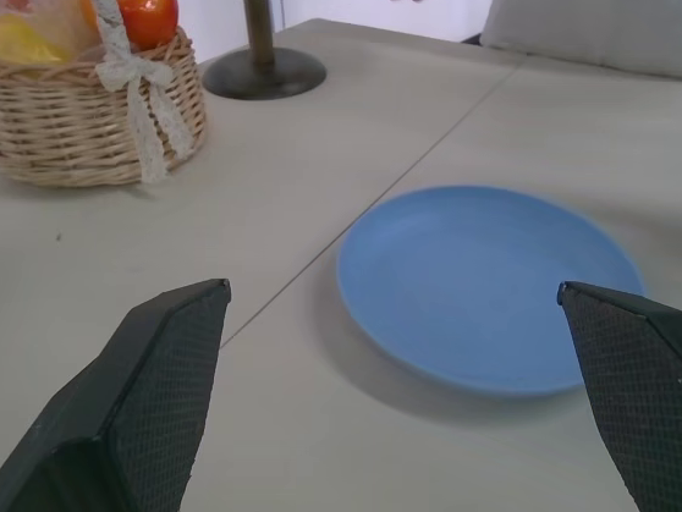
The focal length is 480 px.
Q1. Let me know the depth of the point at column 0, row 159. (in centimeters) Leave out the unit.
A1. 43.2

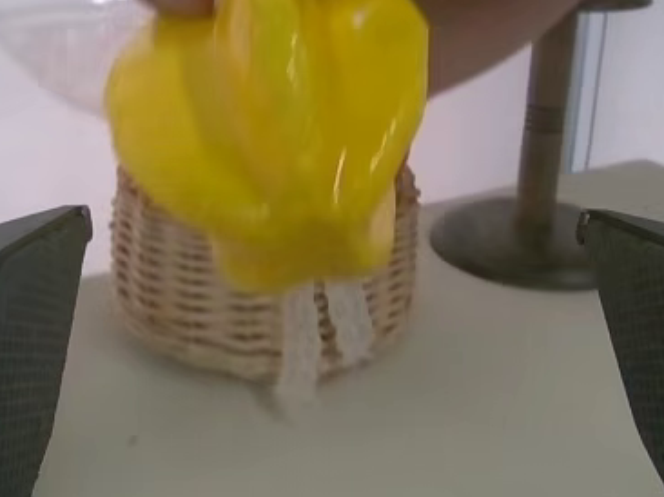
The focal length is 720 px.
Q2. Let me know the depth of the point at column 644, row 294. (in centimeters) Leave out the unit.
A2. 9.5

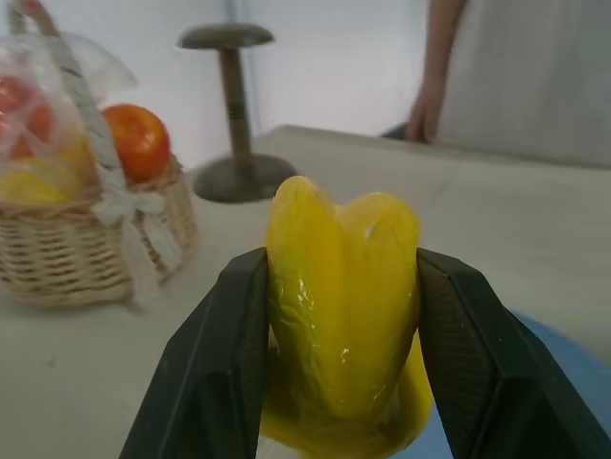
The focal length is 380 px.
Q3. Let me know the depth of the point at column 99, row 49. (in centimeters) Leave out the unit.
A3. 38.0

